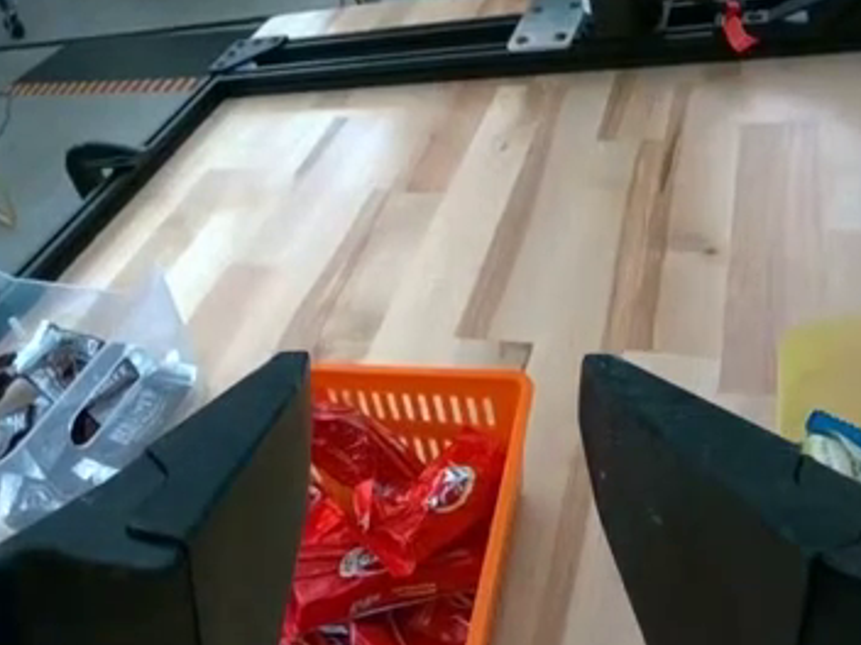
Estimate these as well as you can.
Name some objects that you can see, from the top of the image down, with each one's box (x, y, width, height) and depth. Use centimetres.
- dark brown candy bar: [12, 320, 93, 81]; 46.5 cm
- dark brown candy bar: [71, 344, 83, 101]; 43.9 cm
- red candy wrapper: [311, 403, 107, 86]; 32.1 cm
- red candy wrapper: [352, 430, 152, 147]; 28.6 cm
- red candy wrapper: [284, 545, 198, 88]; 26.9 cm

